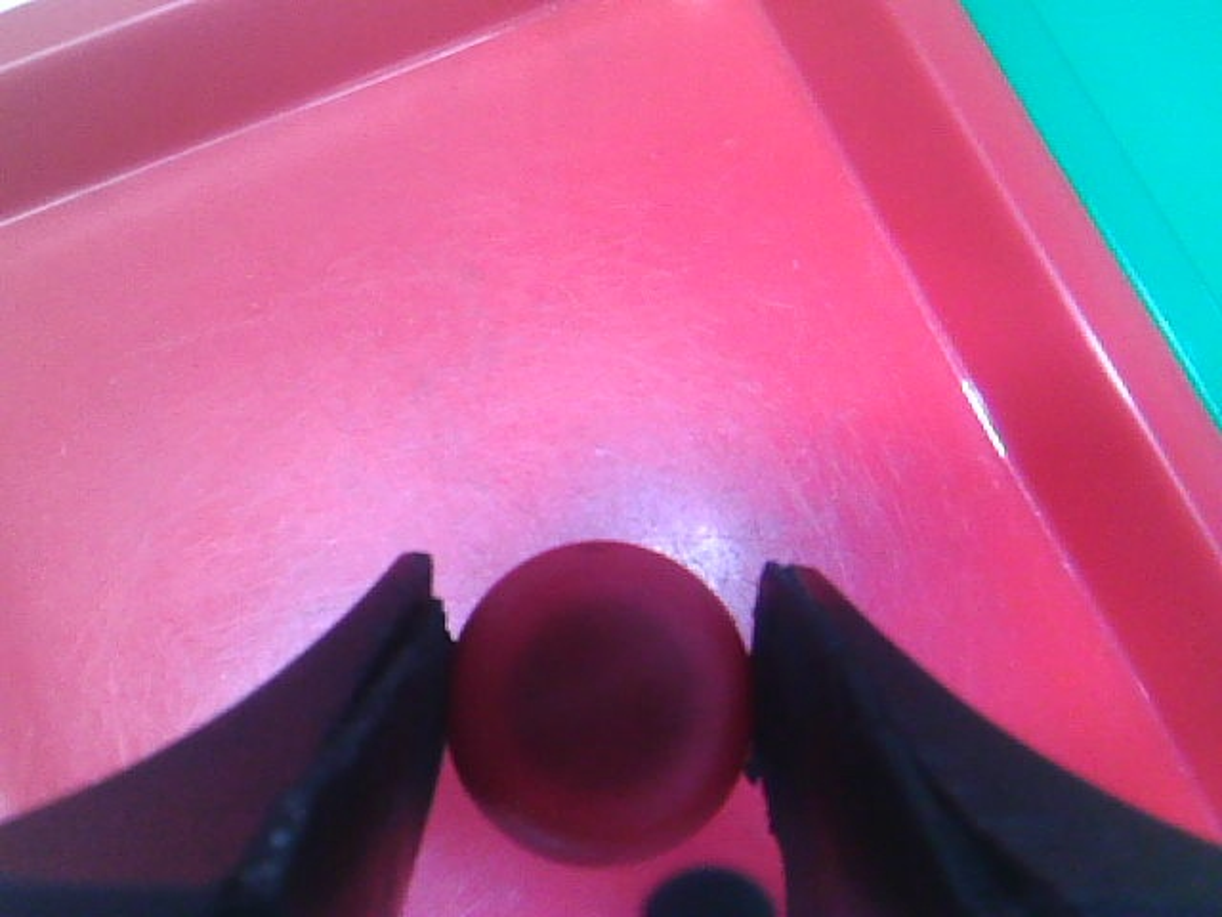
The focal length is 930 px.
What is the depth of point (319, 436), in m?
0.198
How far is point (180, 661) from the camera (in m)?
0.186
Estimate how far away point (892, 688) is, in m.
0.088
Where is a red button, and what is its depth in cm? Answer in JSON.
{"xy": [600, 705], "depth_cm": 11.4}
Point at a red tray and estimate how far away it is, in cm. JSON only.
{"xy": [728, 285], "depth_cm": 21.0}
